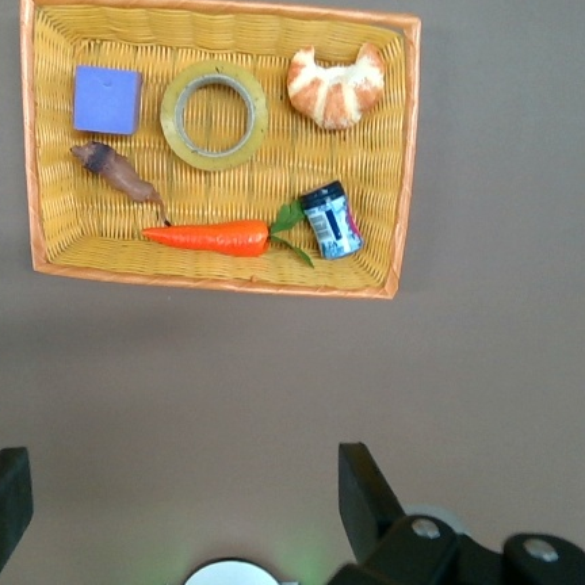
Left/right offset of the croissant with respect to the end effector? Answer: From here, 5.1 inches to the right.
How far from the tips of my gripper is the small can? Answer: I'd put it at 16.9 inches.
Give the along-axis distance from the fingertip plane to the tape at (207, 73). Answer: About 15.6 inches, forward only.
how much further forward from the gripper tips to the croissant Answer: Estimated 15.3 inches.
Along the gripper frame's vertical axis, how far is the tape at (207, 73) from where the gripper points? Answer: Move 8.2 inches up.
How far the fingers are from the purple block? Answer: approx 17.2 inches
